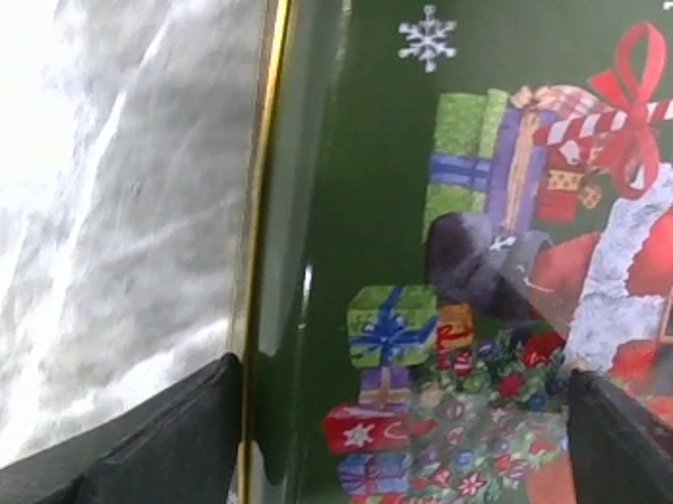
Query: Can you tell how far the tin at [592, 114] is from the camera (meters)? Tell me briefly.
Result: The tin at [592, 114] appears at a camera distance of 0.123m.
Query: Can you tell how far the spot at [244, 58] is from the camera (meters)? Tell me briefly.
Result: The spot at [244, 58] appears at a camera distance of 0.171m.
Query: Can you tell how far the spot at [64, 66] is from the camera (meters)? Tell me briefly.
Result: The spot at [64, 66] appears at a camera distance of 0.166m.
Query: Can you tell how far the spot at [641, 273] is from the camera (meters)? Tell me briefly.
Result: The spot at [641, 273] appears at a camera distance of 0.137m.
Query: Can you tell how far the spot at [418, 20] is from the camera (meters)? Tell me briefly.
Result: The spot at [418, 20] appears at a camera distance of 0.113m.
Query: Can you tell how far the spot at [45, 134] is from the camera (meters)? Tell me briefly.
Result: The spot at [45, 134] appears at a camera distance of 0.172m.
